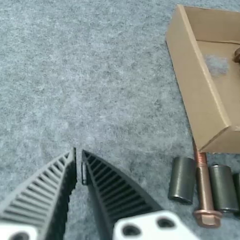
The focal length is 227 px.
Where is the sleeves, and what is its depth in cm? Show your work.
Location: (182, 179)
Edges: (179, 201), (186, 157)
Span in pixels = √((186 - 179)² + (201 - 157)²) = 45 px
Actual span ≈ 3.2 cm
Distance from the camera = focal length × actual span / span in pixels = 227 × 3.2 / 45 = 16.1 cm
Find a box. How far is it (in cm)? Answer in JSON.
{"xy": [202, 100], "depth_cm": 17.5}
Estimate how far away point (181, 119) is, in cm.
20.2
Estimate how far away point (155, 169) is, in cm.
17.7
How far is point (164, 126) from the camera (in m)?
0.20
